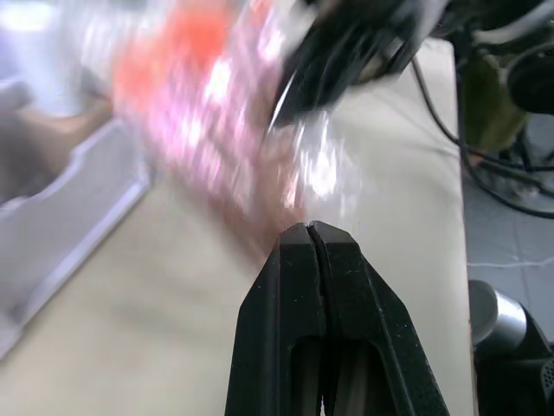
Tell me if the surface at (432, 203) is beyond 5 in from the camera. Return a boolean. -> True
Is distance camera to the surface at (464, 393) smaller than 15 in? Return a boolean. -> True
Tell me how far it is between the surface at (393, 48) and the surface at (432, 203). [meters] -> ~0.188 m.
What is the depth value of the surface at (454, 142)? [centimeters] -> ~36.2 cm.
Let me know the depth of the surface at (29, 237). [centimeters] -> ~16.1 cm.
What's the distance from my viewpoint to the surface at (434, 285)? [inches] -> ~9.4 in.
